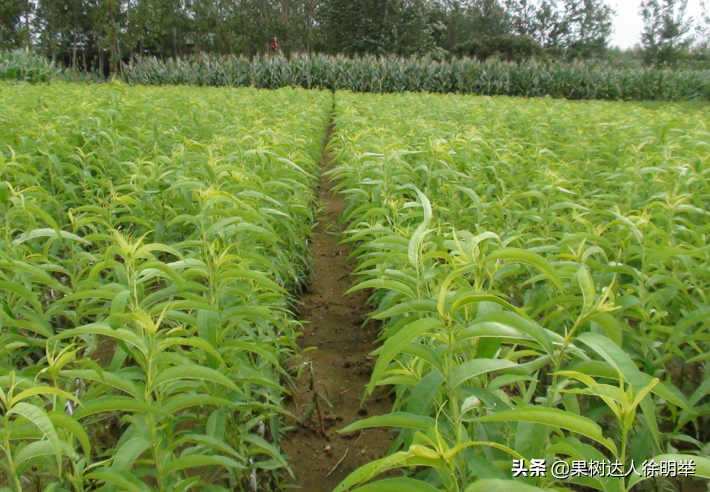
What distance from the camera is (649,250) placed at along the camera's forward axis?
6.49ft

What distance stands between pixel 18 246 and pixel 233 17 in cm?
4178

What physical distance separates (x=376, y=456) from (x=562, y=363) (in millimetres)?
928

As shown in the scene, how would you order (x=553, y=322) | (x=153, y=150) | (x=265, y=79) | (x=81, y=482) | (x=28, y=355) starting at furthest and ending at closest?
1. (x=265, y=79)
2. (x=153, y=150)
3. (x=28, y=355)
4. (x=553, y=322)
5. (x=81, y=482)

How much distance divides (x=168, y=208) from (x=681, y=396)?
93.4 inches

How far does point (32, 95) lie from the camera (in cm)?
671

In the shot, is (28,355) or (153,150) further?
(153,150)

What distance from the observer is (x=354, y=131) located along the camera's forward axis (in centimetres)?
539

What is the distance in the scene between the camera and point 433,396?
3.89 ft

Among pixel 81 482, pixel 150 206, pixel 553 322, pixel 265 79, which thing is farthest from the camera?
pixel 265 79

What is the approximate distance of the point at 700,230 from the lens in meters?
2.33

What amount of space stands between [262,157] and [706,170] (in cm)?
268

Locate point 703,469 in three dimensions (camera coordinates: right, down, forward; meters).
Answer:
(0.59, 0.38, 0.85)

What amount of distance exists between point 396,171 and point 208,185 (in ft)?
3.79

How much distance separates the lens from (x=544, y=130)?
5516 millimetres

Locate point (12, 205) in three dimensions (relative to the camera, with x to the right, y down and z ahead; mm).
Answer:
(-1573, -187, 2320)

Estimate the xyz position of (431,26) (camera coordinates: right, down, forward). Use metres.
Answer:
(5.50, -15.86, 36.47)

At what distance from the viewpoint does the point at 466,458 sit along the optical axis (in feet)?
4.16

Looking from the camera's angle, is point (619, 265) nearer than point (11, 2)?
Yes

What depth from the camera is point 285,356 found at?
255 cm

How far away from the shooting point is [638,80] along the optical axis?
2192 cm

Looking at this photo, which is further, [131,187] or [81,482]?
[131,187]

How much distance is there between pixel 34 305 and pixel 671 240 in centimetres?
252
